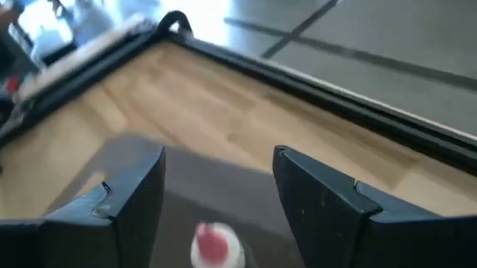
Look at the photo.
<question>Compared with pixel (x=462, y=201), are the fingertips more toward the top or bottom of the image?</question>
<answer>Top.</answer>
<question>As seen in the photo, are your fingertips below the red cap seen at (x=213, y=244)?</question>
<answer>No.</answer>
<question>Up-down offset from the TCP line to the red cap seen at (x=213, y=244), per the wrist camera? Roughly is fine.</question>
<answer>Down 2 inches.</answer>
